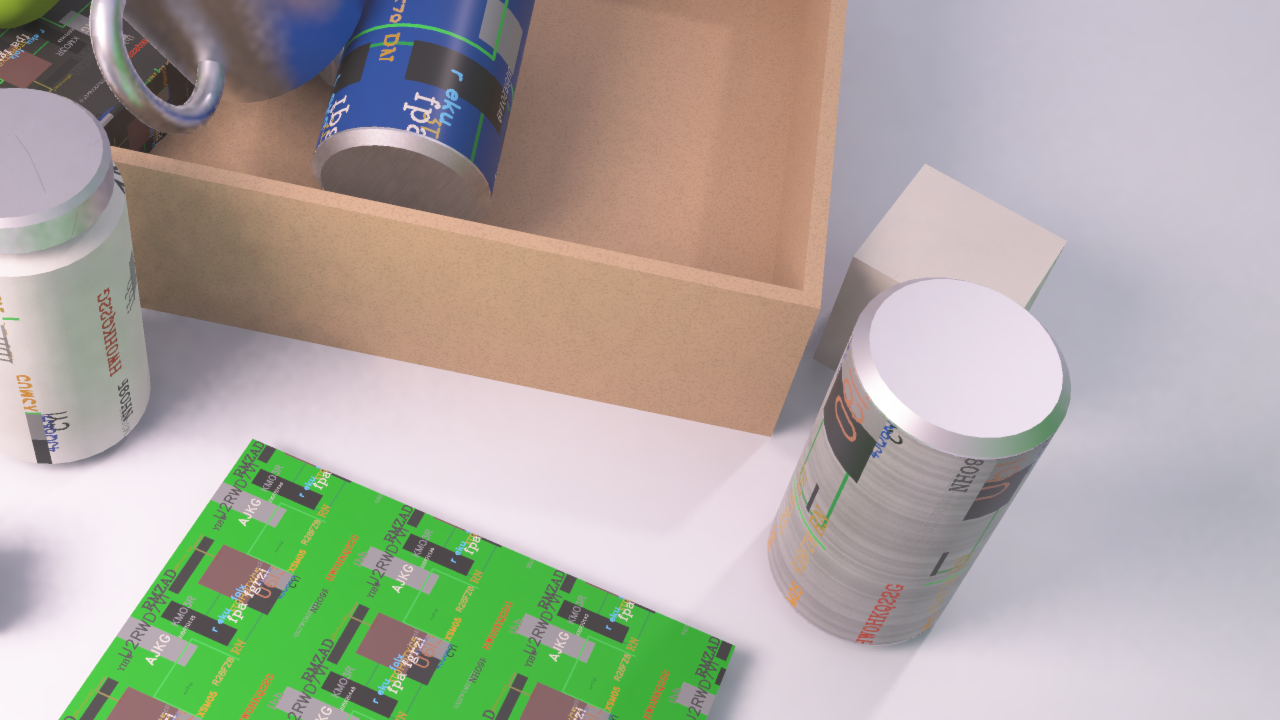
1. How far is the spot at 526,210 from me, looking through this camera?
~0.642 meters
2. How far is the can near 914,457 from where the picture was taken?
~0.463 meters
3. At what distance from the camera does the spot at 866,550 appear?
~0.504 meters
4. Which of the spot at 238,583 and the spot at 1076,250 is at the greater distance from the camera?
the spot at 1076,250
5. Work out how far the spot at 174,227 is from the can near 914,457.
~0.262 meters
